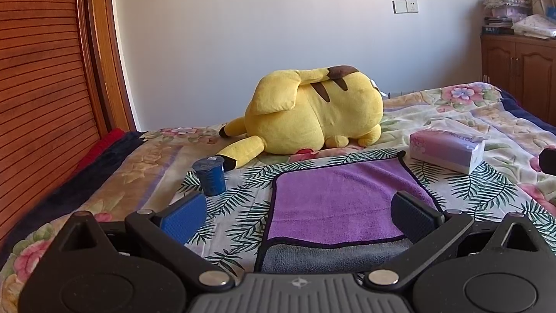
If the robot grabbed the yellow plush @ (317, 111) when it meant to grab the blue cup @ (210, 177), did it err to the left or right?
Right
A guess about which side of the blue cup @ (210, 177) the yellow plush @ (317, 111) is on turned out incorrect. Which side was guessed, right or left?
Left
